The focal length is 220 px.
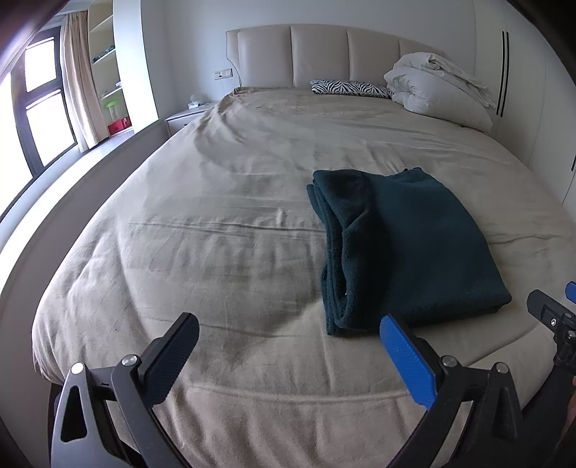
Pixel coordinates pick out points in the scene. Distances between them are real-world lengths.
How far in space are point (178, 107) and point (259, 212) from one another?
213.4 centimetres

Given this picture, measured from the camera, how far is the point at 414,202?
0.260 metres

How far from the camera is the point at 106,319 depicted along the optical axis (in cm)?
19.0

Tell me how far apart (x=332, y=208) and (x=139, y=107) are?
2076 millimetres

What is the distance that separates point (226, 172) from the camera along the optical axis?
0.391 m

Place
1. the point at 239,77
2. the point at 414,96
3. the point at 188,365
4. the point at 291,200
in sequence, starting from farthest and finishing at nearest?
the point at 239,77
the point at 414,96
the point at 291,200
the point at 188,365

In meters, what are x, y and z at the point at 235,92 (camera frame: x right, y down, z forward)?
(-0.414, -1.230, 1.376)

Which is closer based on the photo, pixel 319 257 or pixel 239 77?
pixel 319 257

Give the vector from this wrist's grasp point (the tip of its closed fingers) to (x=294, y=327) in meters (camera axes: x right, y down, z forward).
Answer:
(0.006, 0.035, 0.062)

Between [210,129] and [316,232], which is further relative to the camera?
[210,129]

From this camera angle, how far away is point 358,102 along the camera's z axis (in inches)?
39.26

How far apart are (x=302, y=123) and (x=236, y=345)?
66.0 cm

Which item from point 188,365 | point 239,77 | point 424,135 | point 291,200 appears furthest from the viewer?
point 239,77

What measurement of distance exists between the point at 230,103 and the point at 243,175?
3.134 feet

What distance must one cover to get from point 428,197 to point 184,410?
37.7 centimetres

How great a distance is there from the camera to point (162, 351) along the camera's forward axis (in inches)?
2.90

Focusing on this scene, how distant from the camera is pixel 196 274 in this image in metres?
0.234

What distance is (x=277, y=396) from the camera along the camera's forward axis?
0.491ft

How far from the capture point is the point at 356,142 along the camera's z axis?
19.72 inches

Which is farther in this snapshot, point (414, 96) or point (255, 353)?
point (414, 96)

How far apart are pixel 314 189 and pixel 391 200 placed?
0.108 m

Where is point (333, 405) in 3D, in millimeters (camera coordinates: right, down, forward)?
(36, 123, 142)

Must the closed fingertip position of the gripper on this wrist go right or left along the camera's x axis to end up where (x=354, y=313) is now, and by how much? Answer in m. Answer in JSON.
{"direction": "right", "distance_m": 0.055}

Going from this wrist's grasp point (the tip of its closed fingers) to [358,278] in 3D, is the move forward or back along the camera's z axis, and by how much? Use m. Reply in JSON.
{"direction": "forward", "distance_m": 0.052}

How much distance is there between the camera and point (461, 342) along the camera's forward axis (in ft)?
0.529

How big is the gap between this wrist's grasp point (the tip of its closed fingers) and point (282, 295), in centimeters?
8.5

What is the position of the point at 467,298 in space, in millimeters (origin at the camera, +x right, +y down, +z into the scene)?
(185, 50, 171)
